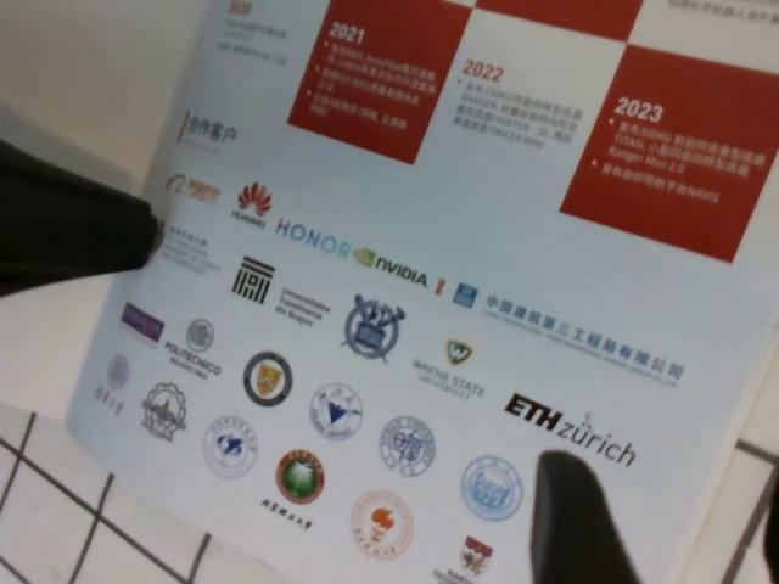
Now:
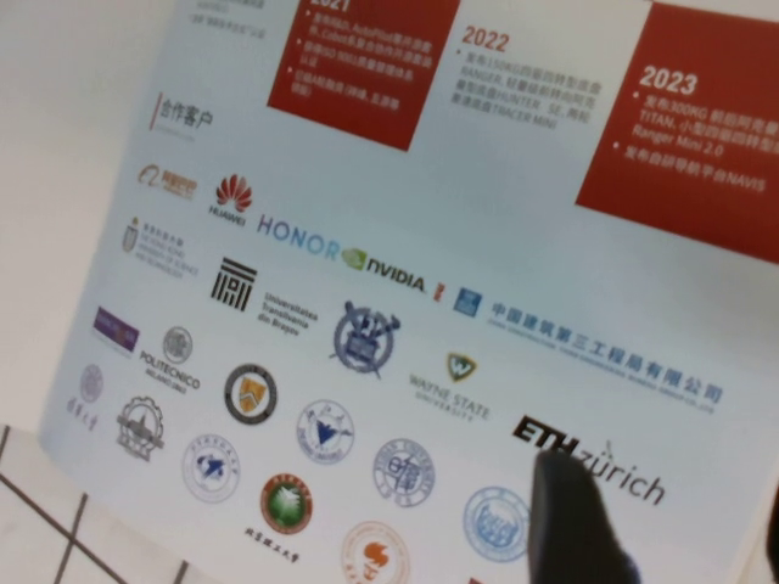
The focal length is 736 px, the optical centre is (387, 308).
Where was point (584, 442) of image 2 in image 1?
[567, 414]
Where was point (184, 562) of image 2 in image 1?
[207, 534]
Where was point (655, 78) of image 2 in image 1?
[628, 107]
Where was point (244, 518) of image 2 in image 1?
[260, 491]
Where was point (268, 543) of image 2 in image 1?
[283, 512]
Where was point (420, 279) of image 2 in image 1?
[423, 275]
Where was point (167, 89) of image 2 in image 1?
[194, 107]
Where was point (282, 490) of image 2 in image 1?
[297, 465]
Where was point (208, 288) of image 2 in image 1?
[230, 284]
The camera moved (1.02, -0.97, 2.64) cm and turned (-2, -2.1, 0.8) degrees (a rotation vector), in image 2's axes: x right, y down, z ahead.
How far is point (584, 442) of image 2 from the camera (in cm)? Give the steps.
Same point in image 1: (567, 414)
Lens distortion: small
With the camera's turn undone = (567, 414) rotated by (2, 2.1, -0.8) degrees = (596, 386)
Disparity in y = 386 − 442 = -56 px
Pixels from centre = 386 − 308 = 78 px
Depth = (focal length × move down − pixels from centre × move ahead) ÷ disparity = (736 × (-0.97) − 78 × 2.64) ÷ (-56) = (-713.92 − 205.92) ÷ (-56) = -919.84 ÷ (-56) = 16.4 cm
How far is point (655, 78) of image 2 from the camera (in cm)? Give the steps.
Same point in image 1: (628, 107)
Lens distortion: small
With the camera's turn undone = (628, 107) rotated by (2, 2.1, -0.8) degrees = (658, 73)
Disparity in y = 73 − 78 = -5 px, too small to triangulate
Estimated depth ≈ 16.9 cm
